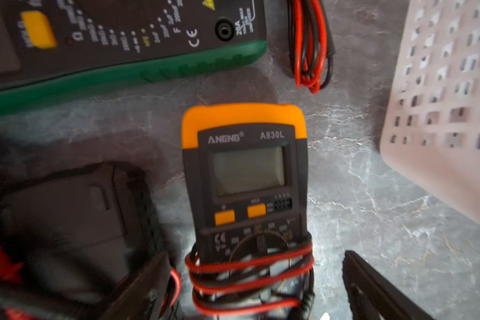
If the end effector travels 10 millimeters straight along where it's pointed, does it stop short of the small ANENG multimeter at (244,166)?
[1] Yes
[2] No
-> 1
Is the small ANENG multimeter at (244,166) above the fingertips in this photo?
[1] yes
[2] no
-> 1
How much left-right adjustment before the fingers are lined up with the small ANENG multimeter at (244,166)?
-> 6 millimeters left
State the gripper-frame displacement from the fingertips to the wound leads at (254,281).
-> 0 millimeters left, 4 millimeters down, 8 millimeters back
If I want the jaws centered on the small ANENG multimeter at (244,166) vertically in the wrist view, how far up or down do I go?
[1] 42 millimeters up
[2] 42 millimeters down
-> 1
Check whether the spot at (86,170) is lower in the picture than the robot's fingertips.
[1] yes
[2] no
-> 2
